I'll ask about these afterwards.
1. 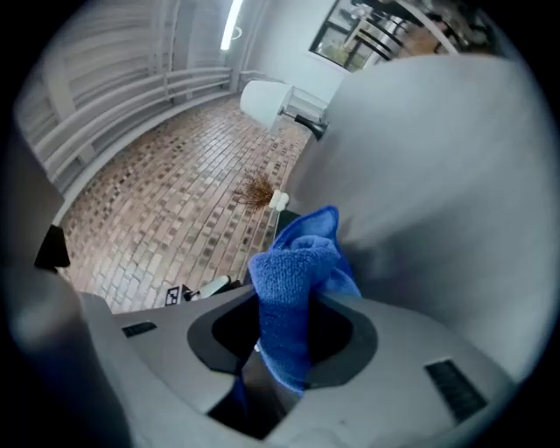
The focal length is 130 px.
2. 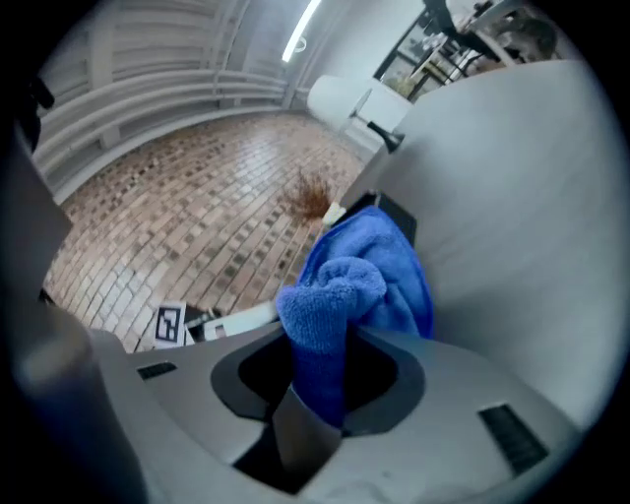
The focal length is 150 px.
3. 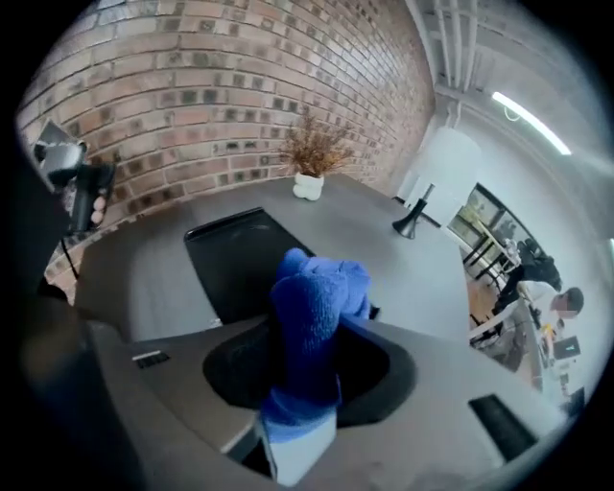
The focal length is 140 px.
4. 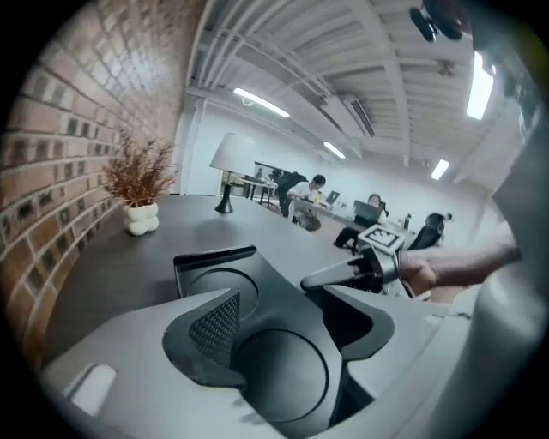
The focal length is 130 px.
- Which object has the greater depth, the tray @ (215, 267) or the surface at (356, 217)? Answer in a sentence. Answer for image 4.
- That's the surface at (356, 217).
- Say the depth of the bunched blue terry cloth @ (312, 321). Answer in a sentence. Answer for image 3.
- It's roughly 7.7 centimeters from the lens.
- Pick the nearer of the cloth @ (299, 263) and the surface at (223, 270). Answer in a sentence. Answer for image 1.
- The cloth @ (299, 263) is in front.
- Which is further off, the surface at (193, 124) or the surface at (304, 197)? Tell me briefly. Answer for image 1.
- The surface at (193, 124).
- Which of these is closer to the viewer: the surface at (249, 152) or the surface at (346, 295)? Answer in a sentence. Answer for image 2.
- The surface at (346, 295) is nearer.
